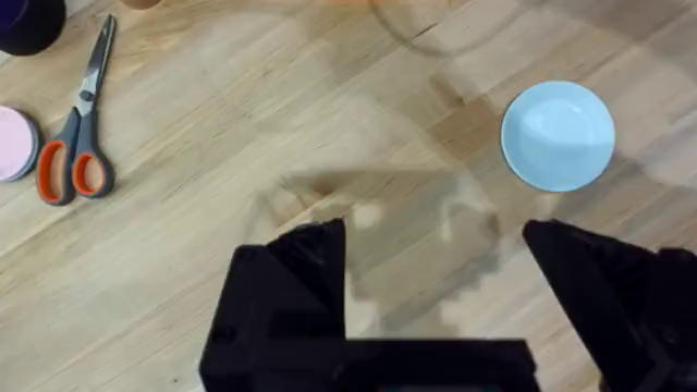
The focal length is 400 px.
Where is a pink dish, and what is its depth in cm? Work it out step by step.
Location: (16, 142)
Edges: (20, 111), (20, 179)
Size in pixels = 179 − 111 = 68 px
Actual size ≈ 7.1 cm
Distance from the camera = focal length × actual size ÷ size in pixels = 400 × 7.1 ÷ 68 = 41.8 cm
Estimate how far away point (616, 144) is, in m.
0.413
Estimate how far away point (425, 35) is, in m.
0.423
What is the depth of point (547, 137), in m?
0.411
